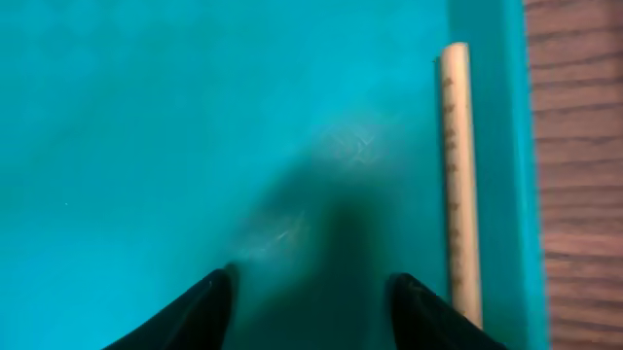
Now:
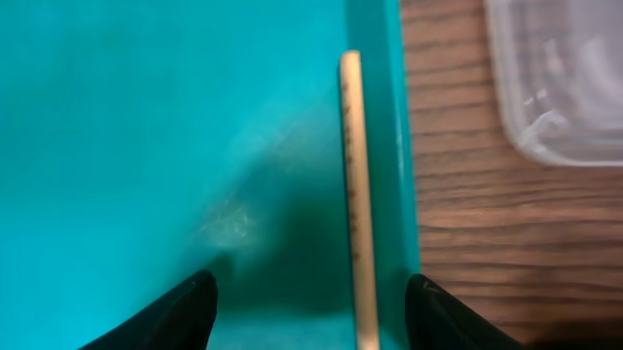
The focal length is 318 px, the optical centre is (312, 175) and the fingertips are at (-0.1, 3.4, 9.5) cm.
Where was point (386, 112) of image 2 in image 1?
[501, 112]
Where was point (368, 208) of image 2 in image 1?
[475, 225]
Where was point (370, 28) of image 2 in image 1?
[483, 16]
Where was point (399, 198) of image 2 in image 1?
[518, 214]
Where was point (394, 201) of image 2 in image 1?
[514, 219]
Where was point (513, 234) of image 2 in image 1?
out of view
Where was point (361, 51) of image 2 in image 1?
[469, 42]
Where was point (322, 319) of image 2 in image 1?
out of view
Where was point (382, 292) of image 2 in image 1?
[491, 327]
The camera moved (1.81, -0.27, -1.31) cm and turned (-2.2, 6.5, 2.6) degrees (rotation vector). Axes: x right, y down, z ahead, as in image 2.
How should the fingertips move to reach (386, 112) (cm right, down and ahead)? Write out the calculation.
Match in image 1: (501, 112)
Lens distortion: small
Corrected for the turn = (501, 112) rotated by (2.2, -6.5, -2.6) degrees = (453, 96)
Disparity in x = 453 - 386 = 67 px
Pixels from centre = 453 - 312 = 141 px
Depth = (focal length * move right - pixels from centre * move ahead) / disparity = (318 * 1.81 - 141 * (-1.31)) / 67 = (575.58 - (-184.71)) / 67 = 760.29 / 67 = 11.3 cm
Right of the camera = (x - centre x) * depth / focal length = (386 - 312) * 11.3 / 318 = 2.6 cm
Down from the camera = (y - centre y) * depth / focal length = (112 - 175) * 11.3 / 318 = -2.2 cm
From the fingertips = (right, down, depth) - fingertips = (2.6, -2.2, 11.3) - (-0.1, 3.4, 9.5) = (2.7, -5.6, 1.8) cm
If I closed now, would that point be between the fingertips? no
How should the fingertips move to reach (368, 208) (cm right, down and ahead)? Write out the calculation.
Match in image 1: (475, 225)
Lens distortion: small
Corrected for the turn = (475, 225) rotated by (2.2, -6.5, -2.6) degrees = (433, 204)
Disparity in x = 433 - 368 = 65 px
Pixels from centre = 433 - 312 = 121 px
Depth = (focal length * move right - pixels from centre * move ahead) / disparity = (318 * 1.81 - 121 * (-1.31)) / 65 = (575.58 - (-158.51)) / 65 = 734.09 / 65 = 11.3 cm
Right of the camera = (x - centre x) * depth / focal length = (368 - 312) * 11.3 / 318 = 2.0 cm
Down from the camera = (y - centre y) * depth / focal length = (208 - 175) * 11.3 / 318 = 1.2 cm
From the fingertips = (right, down, depth) - fingertips = (2.0, 1.2, 11.3) - (-0.1, 3.4, 9.5) = (2.1, -2.2, 1.8) cm
If I closed now, would that point be between the fingertips? no
